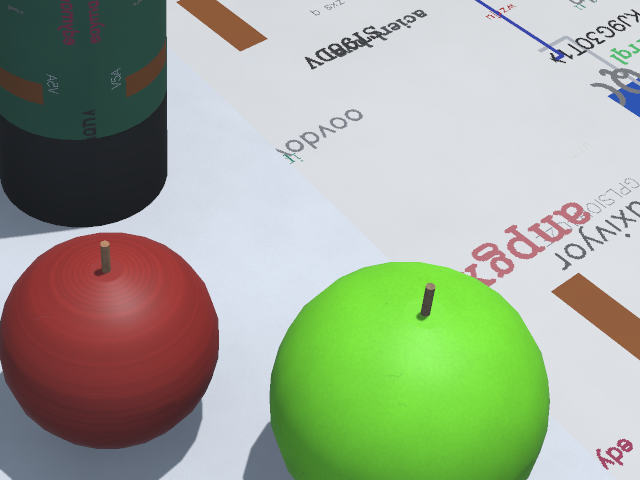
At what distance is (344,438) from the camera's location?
1.093ft

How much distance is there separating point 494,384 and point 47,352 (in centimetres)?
11.9

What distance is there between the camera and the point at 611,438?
1.337 feet

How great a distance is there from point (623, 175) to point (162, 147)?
0.174m

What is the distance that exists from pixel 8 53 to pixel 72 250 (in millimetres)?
78

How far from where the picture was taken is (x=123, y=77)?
416 mm

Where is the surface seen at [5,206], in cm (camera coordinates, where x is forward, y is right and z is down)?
(45.9, -11.0, -1.2)

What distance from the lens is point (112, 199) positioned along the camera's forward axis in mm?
450

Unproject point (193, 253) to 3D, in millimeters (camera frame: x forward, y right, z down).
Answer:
(450, -43, 5)

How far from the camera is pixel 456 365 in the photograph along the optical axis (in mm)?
333

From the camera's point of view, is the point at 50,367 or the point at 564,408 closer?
the point at 50,367

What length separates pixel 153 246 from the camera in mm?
376

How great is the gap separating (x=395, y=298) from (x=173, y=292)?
2.50 inches

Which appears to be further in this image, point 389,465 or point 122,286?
point 122,286

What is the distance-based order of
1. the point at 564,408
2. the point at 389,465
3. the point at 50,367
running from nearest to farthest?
1. the point at 389,465
2. the point at 50,367
3. the point at 564,408

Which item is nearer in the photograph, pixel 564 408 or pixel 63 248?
pixel 63 248

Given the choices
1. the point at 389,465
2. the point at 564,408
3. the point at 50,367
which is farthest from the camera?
the point at 564,408

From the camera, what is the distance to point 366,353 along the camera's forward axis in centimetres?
33.5

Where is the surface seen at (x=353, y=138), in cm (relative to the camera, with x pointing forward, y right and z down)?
(50.0, 1.3, -3.9)

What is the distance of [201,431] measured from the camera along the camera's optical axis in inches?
15.63

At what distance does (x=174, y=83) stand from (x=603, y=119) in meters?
0.170

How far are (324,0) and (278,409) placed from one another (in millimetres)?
259

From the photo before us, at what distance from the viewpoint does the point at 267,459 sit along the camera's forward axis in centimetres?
39.2
